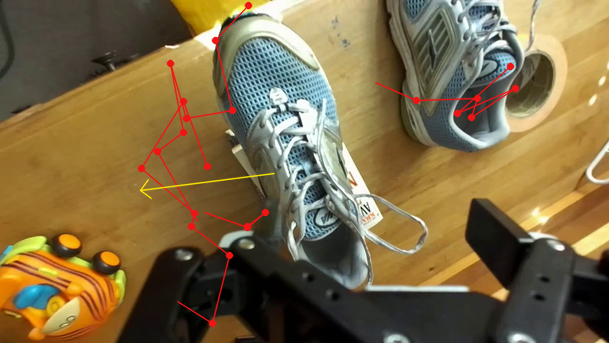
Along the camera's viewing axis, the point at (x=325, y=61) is 39.1 cm out.
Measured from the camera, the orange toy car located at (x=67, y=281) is 34.7 cm away.
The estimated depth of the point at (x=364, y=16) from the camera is 38.7 cm.
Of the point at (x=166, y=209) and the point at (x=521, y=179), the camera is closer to the point at (x=166, y=209).
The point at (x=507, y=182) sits 54.7 cm from the camera.
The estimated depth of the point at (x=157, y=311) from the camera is 8.5 cm.
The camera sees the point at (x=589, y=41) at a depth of 49.5 cm.
